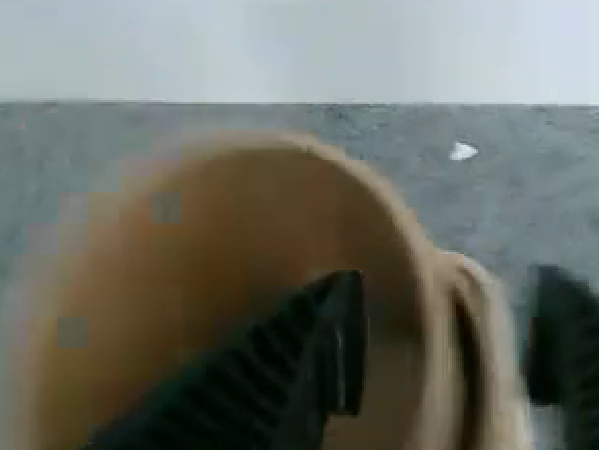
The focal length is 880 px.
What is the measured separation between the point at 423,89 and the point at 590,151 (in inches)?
3.81

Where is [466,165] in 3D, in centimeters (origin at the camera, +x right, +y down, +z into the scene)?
(7.9, -2.8, 41.3)

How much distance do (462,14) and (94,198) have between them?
0.218m

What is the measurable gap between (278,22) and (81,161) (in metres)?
0.142

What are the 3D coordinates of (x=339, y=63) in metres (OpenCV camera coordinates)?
(0.020, -0.084, 0.454)

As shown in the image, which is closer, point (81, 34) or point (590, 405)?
point (590, 405)

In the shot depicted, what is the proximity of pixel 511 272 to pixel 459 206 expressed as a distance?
0.045 meters

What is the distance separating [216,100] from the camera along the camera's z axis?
50.7 cm

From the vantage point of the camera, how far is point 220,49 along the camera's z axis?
47.4cm

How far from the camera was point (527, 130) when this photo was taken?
1.354ft

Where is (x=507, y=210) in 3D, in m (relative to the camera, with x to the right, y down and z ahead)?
(0.093, -0.006, 0.390)

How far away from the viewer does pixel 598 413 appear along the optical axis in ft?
0.322

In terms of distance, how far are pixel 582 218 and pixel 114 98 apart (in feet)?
0.955

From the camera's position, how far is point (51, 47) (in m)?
0.516

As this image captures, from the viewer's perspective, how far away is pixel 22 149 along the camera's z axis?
532mm

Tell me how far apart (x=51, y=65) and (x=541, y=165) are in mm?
294

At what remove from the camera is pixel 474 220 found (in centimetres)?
39.3

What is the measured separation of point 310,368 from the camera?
112mm

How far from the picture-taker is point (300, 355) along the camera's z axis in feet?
0.368
